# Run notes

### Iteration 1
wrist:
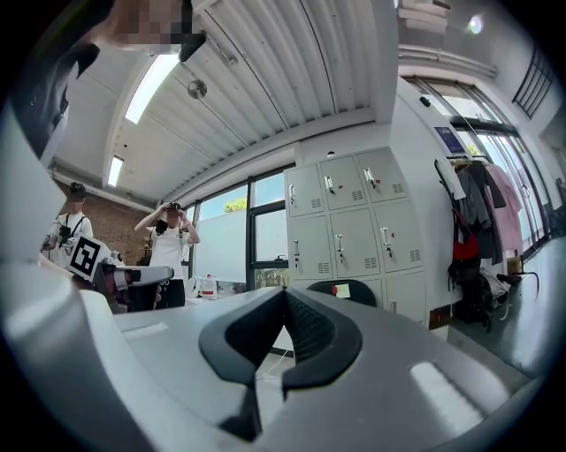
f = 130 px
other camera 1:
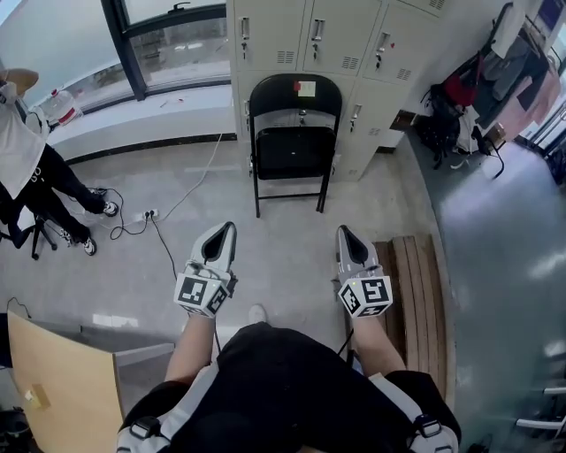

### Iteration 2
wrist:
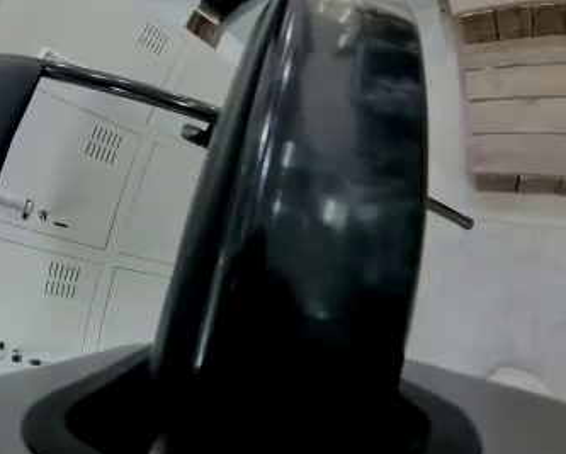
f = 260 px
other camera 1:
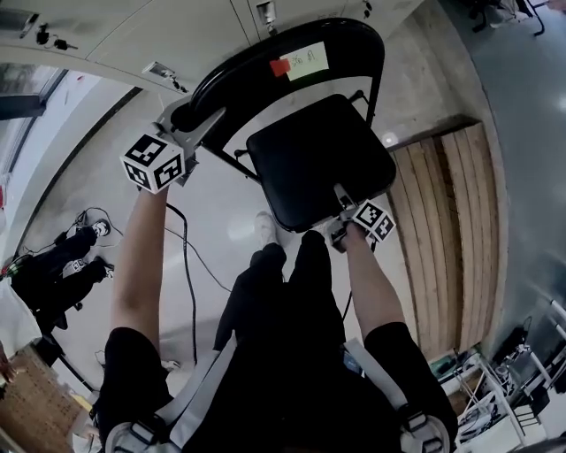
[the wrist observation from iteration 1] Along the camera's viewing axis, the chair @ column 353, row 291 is 0.67 m out.

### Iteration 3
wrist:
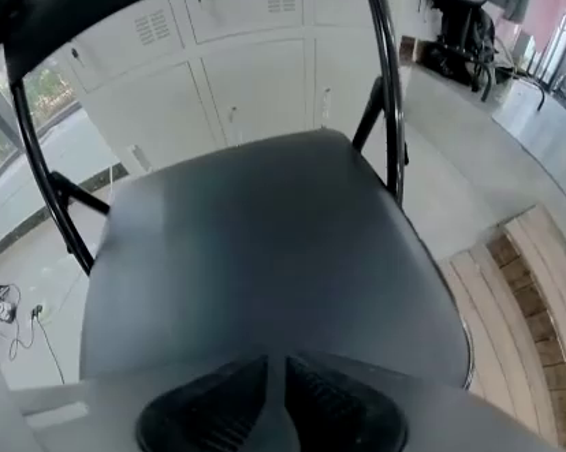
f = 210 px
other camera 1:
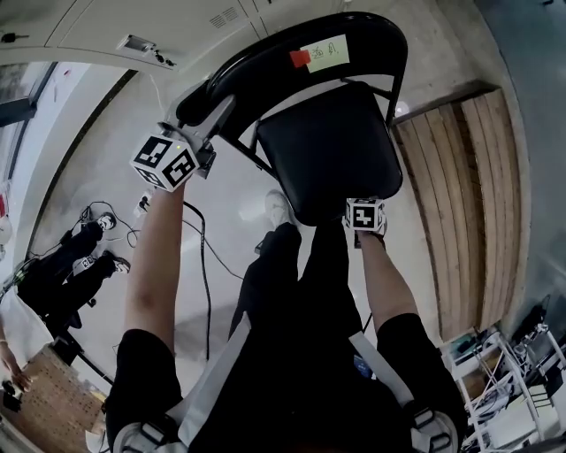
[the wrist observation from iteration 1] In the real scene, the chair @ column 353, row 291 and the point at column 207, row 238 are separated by 2.72 m, point to point.
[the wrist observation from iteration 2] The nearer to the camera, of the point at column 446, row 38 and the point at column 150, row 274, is the point at column 150, row 274.
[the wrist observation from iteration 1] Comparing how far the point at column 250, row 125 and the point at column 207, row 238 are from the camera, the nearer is the point at column 250, row 125.
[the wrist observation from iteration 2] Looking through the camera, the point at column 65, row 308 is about 0.41 m away.
